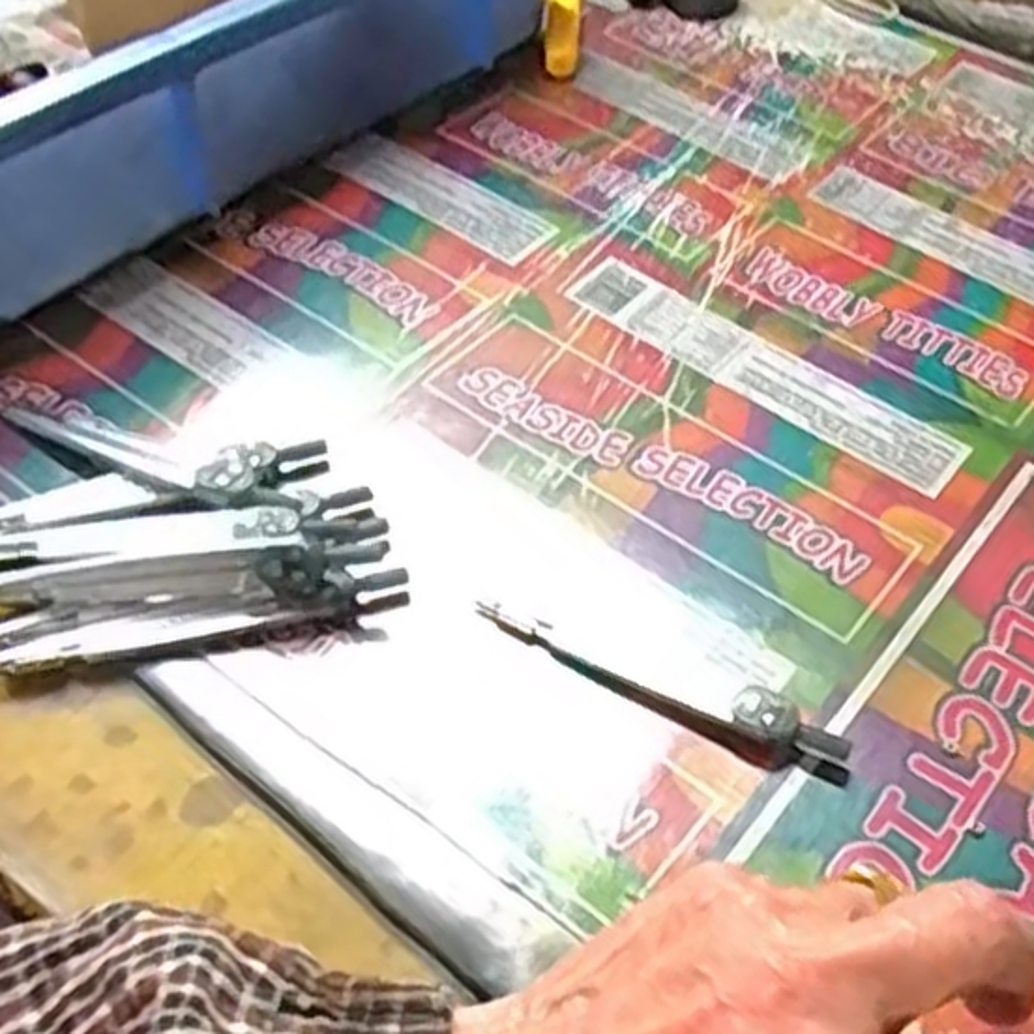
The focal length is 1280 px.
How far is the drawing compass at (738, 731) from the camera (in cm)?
35.6
